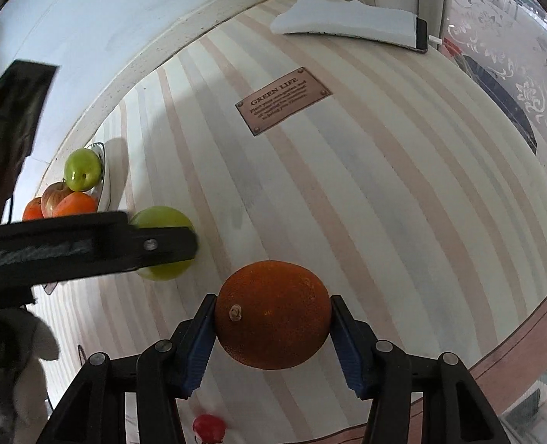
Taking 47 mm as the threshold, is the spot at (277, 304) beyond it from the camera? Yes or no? yes
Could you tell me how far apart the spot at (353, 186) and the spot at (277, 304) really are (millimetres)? Roughly 93 mm in a straight line.
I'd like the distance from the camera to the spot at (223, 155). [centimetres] It's about 18.5 cm away.
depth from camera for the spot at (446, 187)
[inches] Approximately 4.9 in.
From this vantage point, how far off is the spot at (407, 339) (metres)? I'd estimate 0.113 m.
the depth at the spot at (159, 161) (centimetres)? 21.3 cm or so.
